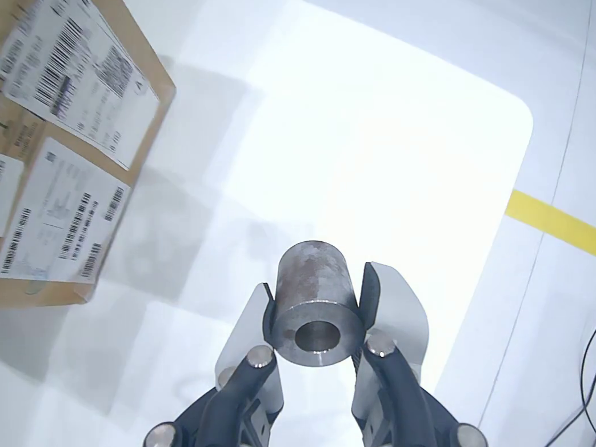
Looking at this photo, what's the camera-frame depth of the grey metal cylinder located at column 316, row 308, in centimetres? 10.1 cm
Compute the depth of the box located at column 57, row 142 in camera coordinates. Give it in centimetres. 17.6 cm
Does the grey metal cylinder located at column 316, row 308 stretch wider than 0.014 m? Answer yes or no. Yes
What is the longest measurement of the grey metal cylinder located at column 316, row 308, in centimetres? 5.2 cm
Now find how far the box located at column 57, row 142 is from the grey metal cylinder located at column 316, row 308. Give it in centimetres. 22.3 cm
